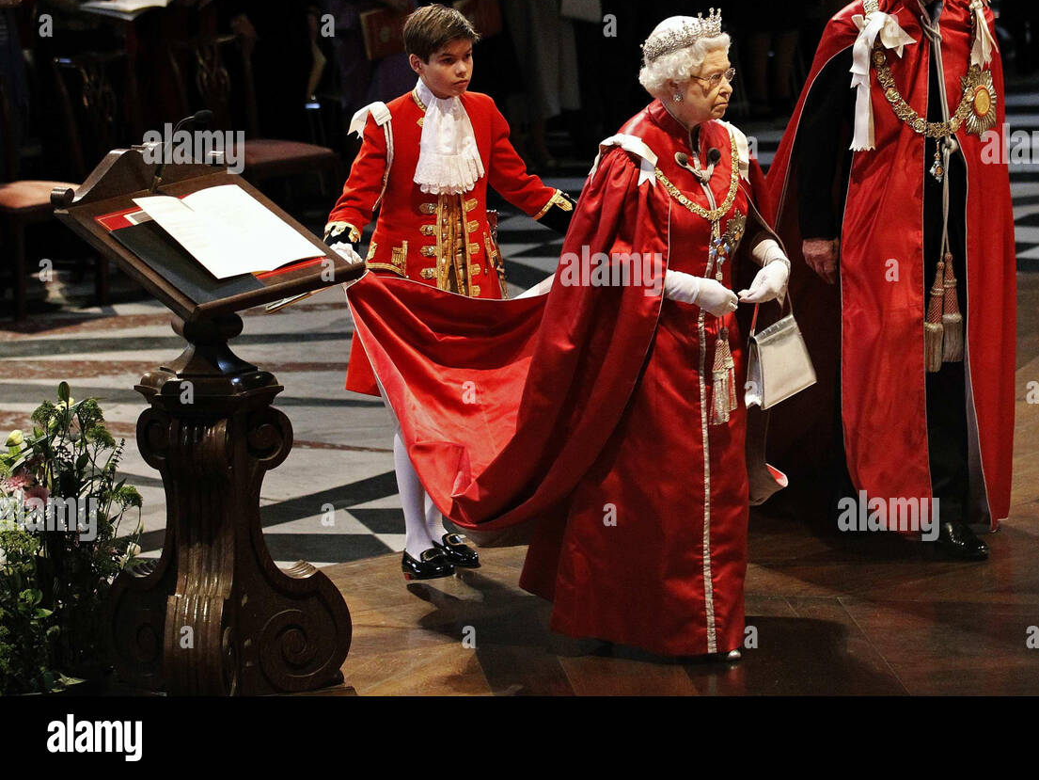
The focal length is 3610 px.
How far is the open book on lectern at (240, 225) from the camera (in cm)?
766.8
